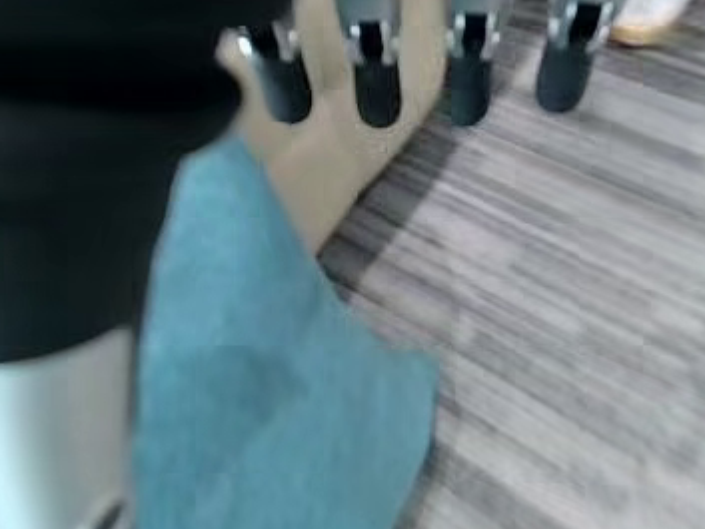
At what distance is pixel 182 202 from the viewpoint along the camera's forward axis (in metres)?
0.35

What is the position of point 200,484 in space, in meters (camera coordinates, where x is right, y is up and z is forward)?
(-0.075, -0.109, 0.338)

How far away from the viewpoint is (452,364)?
625mm

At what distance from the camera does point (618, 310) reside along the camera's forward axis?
60.9 centimetres

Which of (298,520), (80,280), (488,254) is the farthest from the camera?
(488,254)

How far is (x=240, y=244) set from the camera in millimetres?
355

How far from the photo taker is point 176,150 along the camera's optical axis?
0.209 feet

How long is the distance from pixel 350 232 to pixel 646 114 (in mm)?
379

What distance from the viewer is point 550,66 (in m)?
0.15

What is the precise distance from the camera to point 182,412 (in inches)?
12.82

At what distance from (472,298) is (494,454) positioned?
156mm

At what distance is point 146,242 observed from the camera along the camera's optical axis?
7.3 centimetres

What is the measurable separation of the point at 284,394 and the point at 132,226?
0.32 metres

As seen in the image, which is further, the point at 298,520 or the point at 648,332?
the point at 648,332

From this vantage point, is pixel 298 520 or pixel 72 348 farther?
pixel 298 520

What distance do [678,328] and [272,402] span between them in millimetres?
420

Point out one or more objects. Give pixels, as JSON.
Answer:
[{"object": "teal cushion", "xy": [270, 424]}]

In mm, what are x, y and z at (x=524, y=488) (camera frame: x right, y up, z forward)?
(151, -195, 557)
